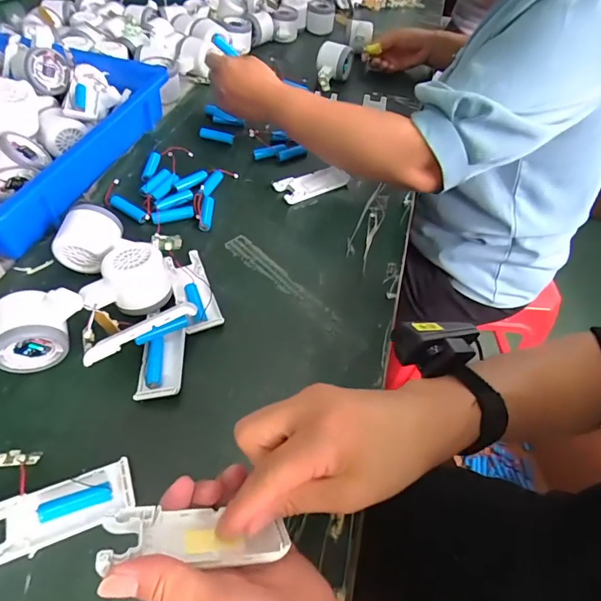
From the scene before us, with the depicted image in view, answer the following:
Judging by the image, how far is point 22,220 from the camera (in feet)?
1.45

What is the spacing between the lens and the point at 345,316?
0.45 metres

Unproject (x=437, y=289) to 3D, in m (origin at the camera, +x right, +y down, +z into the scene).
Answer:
(0.236, -0.020, 0.728)

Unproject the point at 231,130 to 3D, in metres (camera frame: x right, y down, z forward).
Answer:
(-0.108, -0.265, 0.637)

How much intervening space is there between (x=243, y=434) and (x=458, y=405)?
14.7cm

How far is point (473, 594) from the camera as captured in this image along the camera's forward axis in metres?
0.35

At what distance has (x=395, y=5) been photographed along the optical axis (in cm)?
108.9

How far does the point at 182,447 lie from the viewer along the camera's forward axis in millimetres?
358

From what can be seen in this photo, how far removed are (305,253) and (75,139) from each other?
13.77 inches

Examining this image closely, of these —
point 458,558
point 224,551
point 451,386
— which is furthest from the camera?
point 458,558

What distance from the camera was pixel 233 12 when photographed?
830mm

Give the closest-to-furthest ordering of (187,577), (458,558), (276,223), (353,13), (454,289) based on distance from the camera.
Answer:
(187,577) → (458,558) → (276,223) → (454,289) → (353,13)

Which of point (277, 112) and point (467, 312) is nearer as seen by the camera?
point (277, 112)

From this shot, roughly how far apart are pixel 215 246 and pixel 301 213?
0.411ft

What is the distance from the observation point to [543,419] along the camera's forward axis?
355mm

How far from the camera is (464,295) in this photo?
2.373ft

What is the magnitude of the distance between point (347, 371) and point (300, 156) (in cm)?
35.5

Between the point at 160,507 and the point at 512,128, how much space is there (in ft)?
1.55

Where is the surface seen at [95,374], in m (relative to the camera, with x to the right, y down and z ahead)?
(-0.187, 0.066, 0.385)

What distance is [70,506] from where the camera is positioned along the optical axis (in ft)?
1.04

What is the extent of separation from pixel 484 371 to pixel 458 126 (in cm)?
26.0

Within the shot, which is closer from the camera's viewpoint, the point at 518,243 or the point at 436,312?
the point at 518,243

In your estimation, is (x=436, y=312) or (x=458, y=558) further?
(x=436, y=312)
